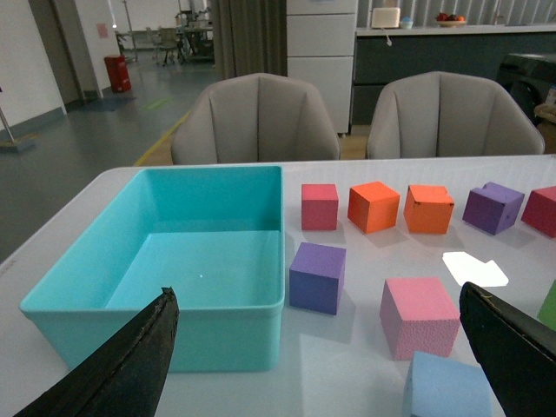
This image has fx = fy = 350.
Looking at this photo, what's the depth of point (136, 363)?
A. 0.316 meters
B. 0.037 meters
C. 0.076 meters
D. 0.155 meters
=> C
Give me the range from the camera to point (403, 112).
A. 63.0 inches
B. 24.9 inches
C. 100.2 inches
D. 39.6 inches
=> D
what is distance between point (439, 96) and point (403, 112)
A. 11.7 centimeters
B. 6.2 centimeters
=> A
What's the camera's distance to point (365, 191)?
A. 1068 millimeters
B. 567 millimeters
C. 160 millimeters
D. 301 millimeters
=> B
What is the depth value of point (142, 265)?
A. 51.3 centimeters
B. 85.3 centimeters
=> A
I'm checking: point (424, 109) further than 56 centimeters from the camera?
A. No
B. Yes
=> B
